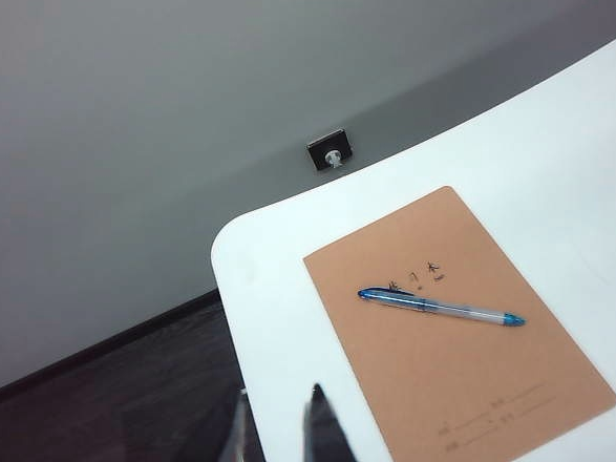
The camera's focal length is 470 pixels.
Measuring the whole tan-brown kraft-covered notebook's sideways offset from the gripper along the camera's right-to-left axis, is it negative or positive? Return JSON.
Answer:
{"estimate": "negative"}
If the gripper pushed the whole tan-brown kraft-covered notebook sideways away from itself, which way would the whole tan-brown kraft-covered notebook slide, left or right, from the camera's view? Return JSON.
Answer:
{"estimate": "right"}
